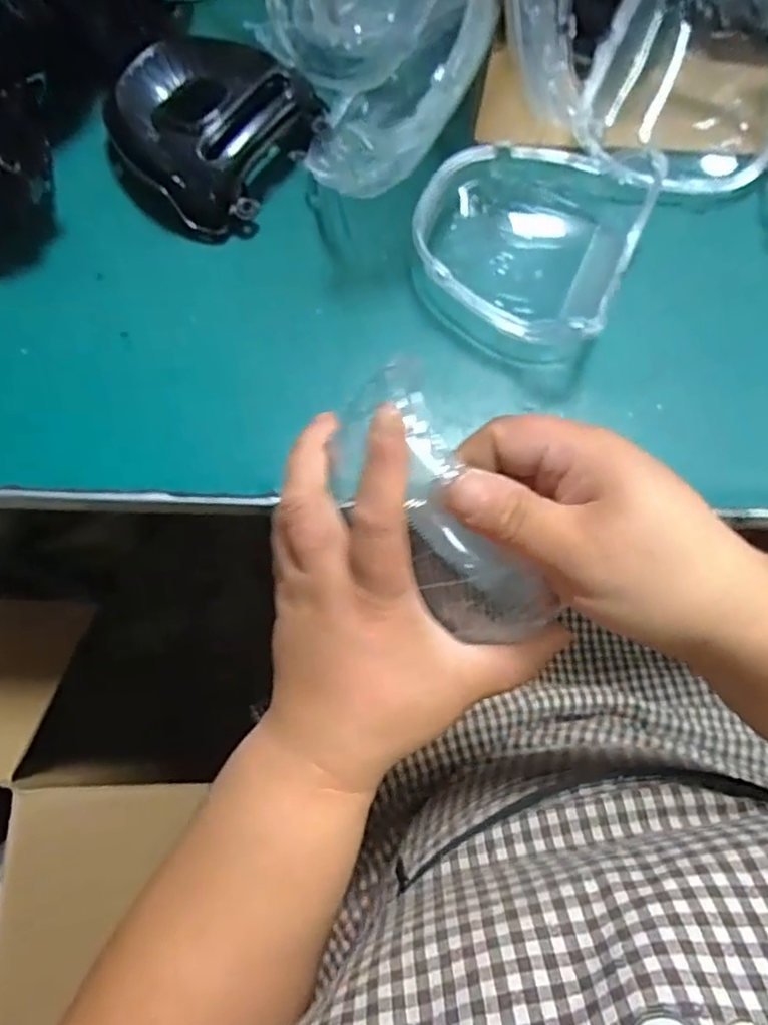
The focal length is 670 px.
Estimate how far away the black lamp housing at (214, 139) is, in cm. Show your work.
Endpoints: (122, 75), (281, 178)
Actual span ≈ 13.0 cm
Span in the image = sqrt((281 - 122)^2 + (178 - 75)^2) = 189 px
Distance = focal length * actual span / span in the image = 670 * 13.0 / 189 = 46.1 cm
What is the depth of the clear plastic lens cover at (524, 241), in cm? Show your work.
Endpoints: (412, 216), (650, 216)
Actual span ≈ 15.0 cm
Span in the image = 650 - 412 = 238 px
Distance = focal length * actual span / span in the image = 670 * 15.0 / 238 = 42.2 cm
